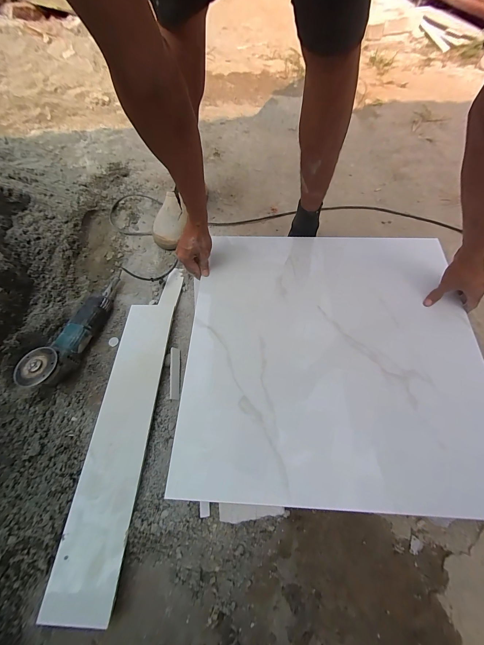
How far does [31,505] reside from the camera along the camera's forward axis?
19.65 inches

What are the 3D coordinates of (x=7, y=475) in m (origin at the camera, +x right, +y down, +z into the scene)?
(-0.463, 0.304, 0.527)

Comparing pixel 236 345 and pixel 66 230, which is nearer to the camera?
pixel 236 345

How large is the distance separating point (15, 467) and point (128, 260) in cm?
56.4

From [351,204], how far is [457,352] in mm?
607

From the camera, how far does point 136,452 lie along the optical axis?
0.521 meters

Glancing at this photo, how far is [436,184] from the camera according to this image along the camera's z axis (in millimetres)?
852

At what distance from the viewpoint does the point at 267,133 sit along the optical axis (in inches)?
43.10

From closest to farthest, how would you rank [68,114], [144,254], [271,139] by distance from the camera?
[144,254] < [271,139] < [68,114]

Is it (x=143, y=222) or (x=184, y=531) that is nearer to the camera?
(x=184, y=531)

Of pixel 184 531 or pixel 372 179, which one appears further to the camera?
pixel 372 179

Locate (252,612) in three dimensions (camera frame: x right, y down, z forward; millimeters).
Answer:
(17, 470, 416)

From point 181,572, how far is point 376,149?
135.1cm

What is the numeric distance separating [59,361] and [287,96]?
1.419 metres

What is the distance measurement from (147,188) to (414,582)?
1214mm

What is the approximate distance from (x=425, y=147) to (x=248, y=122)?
0.696 meters

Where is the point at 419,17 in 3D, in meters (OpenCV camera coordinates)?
(1.095, -1.880, 1.634)

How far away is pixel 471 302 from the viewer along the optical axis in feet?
1.775

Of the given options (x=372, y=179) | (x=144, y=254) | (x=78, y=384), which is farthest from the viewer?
(x=372, y=179)

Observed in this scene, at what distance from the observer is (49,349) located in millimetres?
599

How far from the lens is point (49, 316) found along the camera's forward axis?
2.283 feet

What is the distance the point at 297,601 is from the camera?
1.372ft

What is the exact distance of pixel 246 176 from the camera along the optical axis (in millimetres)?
955
